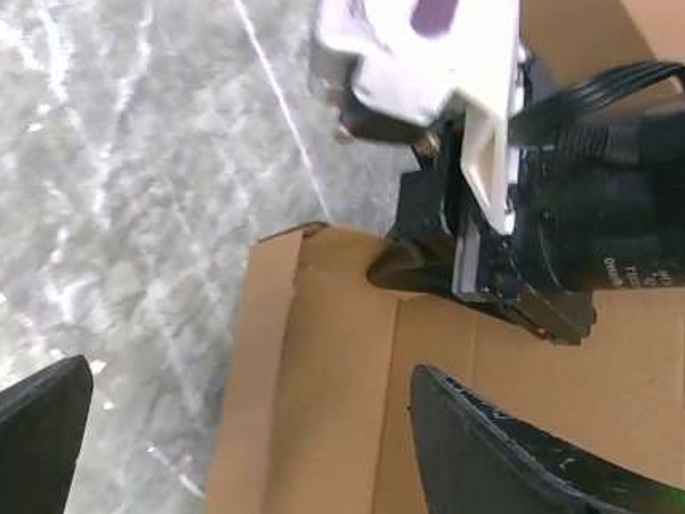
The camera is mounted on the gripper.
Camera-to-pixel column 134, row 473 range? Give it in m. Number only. 0.276
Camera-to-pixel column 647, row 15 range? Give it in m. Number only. 0.353
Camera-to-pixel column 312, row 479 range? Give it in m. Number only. 0.290
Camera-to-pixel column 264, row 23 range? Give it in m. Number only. 0.349
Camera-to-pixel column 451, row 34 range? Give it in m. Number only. 0.136
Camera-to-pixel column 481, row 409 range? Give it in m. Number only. 0.113
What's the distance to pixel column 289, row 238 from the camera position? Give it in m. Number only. 0.259
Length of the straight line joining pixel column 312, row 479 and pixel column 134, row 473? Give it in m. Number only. 0.083
